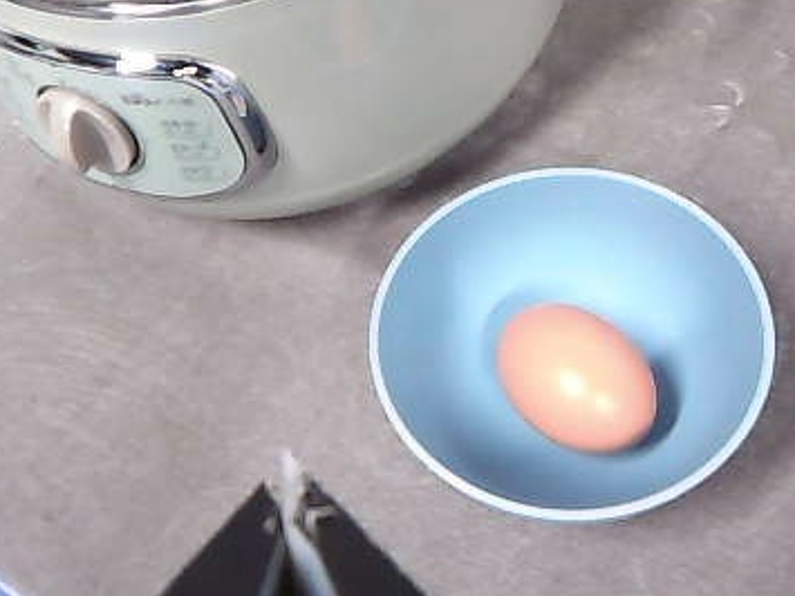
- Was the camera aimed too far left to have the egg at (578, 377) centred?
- yes
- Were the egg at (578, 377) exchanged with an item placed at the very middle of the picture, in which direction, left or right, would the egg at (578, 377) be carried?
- left
